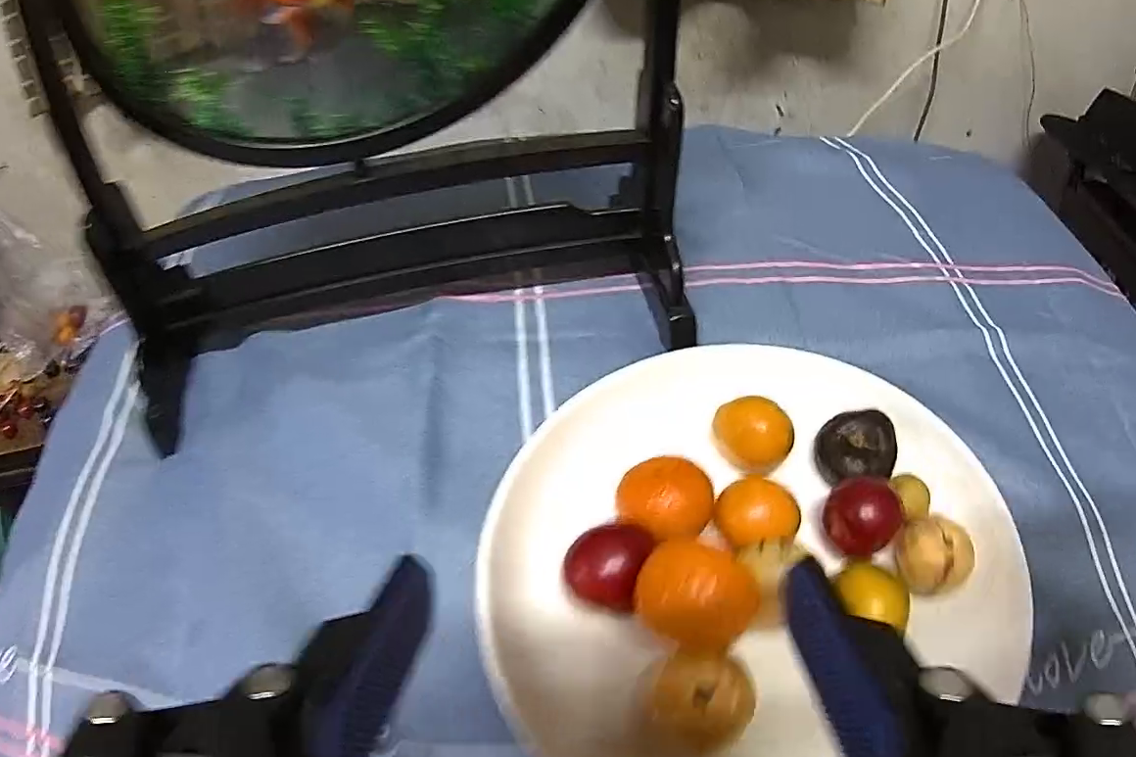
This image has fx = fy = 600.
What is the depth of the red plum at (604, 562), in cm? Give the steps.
True span ≈ 3.5 cm
Opposite edges: (590, 605), (619, 523)
Span in the image = √((619 − 590)² + (605 − 523)²) = 87 px
Distance from the camera = focal length × true span / span in the image = 600 × 3.5 / 87 = 24.1 cm
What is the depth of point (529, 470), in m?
0.271
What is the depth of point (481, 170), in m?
0.311
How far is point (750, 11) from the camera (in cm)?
80.5
